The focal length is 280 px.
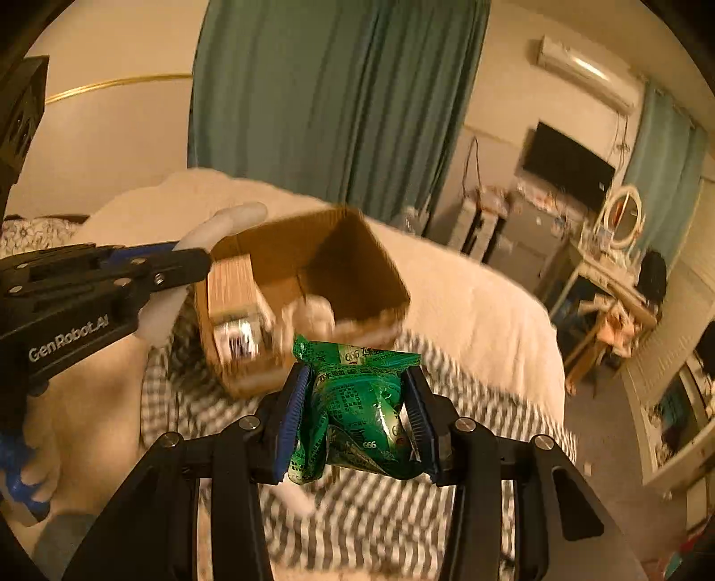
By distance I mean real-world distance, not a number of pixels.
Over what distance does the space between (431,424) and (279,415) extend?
46mm

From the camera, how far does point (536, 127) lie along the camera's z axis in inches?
55.80

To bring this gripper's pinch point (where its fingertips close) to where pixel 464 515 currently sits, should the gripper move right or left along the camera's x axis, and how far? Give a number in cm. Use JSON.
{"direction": "right", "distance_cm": 2.1}

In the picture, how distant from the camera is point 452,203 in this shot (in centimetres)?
204.7

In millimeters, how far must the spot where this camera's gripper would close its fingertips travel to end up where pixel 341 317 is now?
356

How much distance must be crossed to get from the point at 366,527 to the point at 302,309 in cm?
28.3

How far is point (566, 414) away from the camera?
1167mm

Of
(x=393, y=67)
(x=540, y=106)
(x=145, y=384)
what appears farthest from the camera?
(x=393, y=67)

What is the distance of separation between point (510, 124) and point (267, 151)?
1.731 meters

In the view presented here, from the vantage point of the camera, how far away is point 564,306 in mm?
1582

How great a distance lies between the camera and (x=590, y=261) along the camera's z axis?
133.6cm

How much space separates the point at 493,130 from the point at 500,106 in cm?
21.7

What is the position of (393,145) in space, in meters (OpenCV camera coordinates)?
(0.301, -1.298, 2.054)

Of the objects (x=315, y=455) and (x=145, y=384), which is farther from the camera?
(x=145, y=384)

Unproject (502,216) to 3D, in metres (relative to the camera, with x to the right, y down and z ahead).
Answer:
(0.946, -0.543, 1.569)

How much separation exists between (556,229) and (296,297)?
5.855 feet

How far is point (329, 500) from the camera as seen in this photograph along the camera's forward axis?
280mm

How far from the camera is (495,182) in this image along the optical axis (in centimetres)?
178.3

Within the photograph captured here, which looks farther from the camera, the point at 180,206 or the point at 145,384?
the point at 180,206

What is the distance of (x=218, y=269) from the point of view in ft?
1.269

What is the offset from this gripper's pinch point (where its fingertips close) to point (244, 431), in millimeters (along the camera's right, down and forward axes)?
(-34, 1, -61)

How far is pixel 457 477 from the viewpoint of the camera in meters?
0.060

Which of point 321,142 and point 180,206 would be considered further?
point 321,142

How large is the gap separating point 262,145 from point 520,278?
6.272 ft

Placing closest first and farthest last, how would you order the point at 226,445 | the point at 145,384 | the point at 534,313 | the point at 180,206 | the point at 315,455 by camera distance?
the point at 226,445 < the point at 315,455 < the point at 145,384 < the point at 534,313 < the point at 180,206

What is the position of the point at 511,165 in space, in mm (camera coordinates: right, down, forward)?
(1155, -1013, 1667)

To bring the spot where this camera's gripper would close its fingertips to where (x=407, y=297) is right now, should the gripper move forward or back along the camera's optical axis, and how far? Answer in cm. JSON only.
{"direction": "forward", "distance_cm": 22.3}
